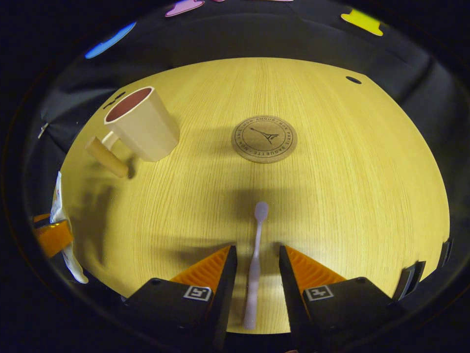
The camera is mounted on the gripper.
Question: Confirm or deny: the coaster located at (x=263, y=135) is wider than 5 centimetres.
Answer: yes

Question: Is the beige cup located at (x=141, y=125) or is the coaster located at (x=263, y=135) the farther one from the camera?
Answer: That's the coaster.

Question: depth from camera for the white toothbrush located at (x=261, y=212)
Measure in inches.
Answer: Around 6.4 inches.

